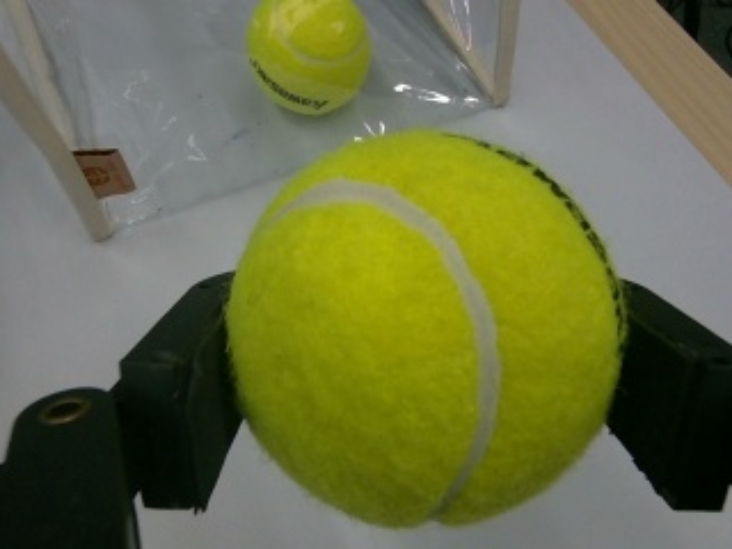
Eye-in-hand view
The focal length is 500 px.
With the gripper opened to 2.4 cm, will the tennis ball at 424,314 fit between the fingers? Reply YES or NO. NO
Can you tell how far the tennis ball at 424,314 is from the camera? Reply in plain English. About 6.2 cm.
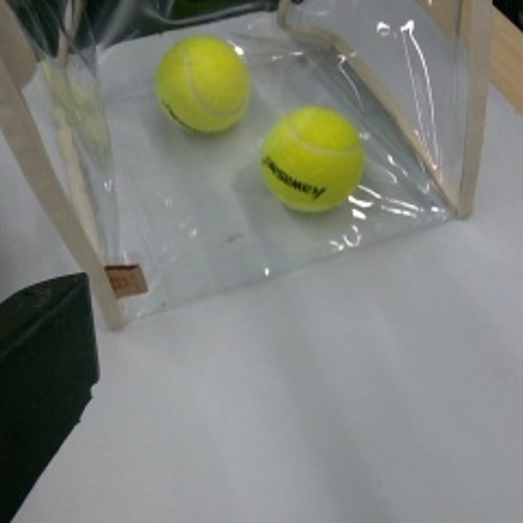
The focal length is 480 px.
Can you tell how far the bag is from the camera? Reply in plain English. About 33.3 cm.
